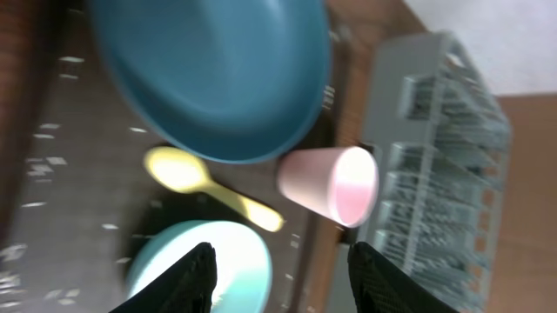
> How far off is the blue bowl at (219, 63) from the fingertips in each gripper direction? Use a full sentence.
The move that takes the tool tip to the blue bowl at (219, 63), in its own frame, is 5.5 centimetres to the left, 3.5 centimetres up and 19.7 centimetres forward.
> Is the fingertip distance to the yellow spoon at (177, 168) shorter than 30 centimetres?
yes
